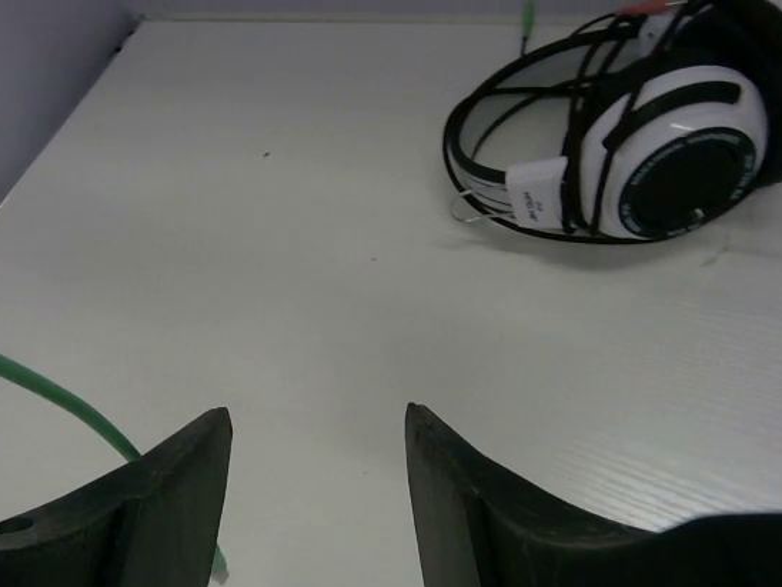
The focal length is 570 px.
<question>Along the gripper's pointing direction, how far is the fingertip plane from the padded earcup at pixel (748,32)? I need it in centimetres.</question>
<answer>about 20.3 cm</answer>
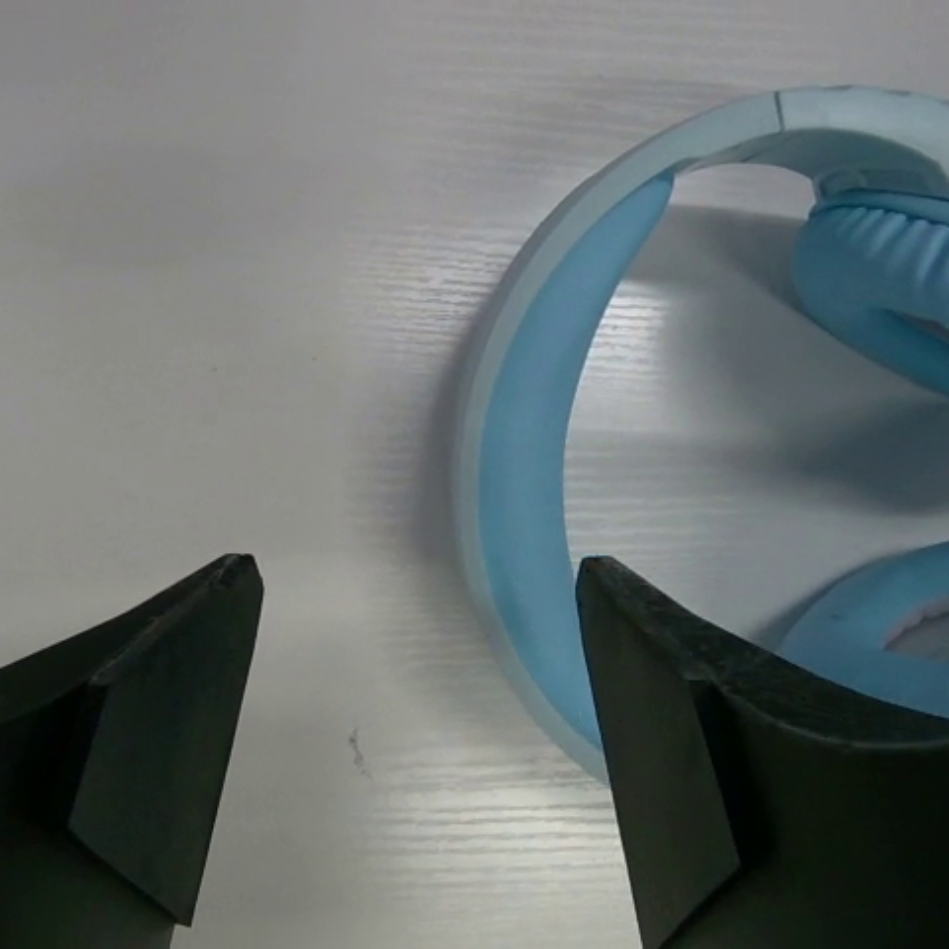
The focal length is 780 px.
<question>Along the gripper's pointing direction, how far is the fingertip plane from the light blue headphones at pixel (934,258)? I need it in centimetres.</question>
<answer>about 6.7 cm</answer>
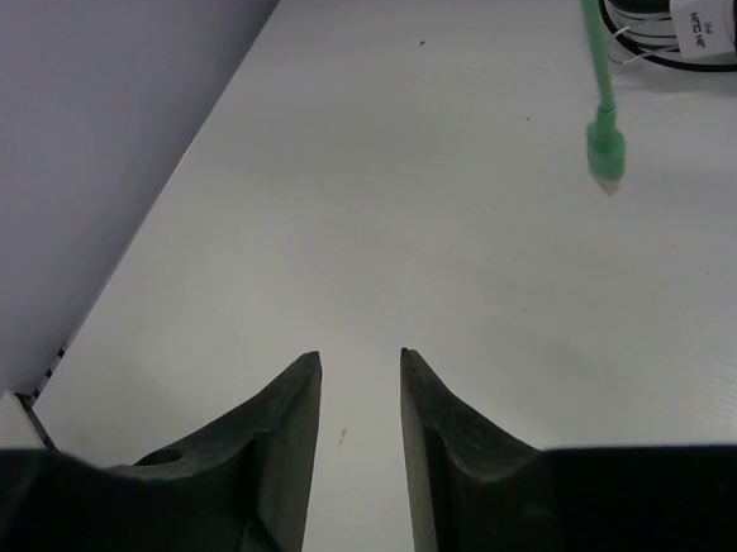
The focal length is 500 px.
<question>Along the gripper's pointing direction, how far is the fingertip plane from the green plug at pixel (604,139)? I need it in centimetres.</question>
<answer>about 20.3 cm</answer>
